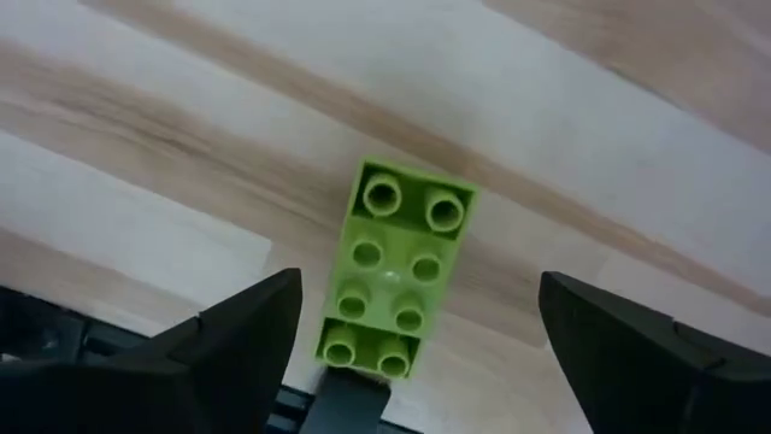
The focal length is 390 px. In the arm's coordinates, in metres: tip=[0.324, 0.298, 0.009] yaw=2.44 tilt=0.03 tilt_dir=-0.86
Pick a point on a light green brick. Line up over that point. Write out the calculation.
Light green brick: pixel (394, 268)
Spot straight below the gripper: (423, 287)
Offset right in the picture ≈ -0.007 m
Offset up in the picture ≈ 0.006 m
Picture right, in the arm's axes = (cos(yaw), sin(yaw)) = (cos(2.44), sin(2.44)) = (-0.764, 0.645)
Picture up, in the arm's axes = (-sin(yaw), cos(yaw)) = (-0.645, -0.764)
Move = offset right · picture right + offset up · picture up = -0.007 · (-0.764, 0.645) + 0.006 · (-0.645, -0.764) = (0.001, -0.009) m
Target = tip + move = (0.324, 0.298) + (0.001, -0.009) = (0.325, 0.289) m
Length of the move = √(0.001² + (-0.009)²) = 0.009 m
Lined up before the move (within 0.02 m)? 0.009 < 0.02, so yes
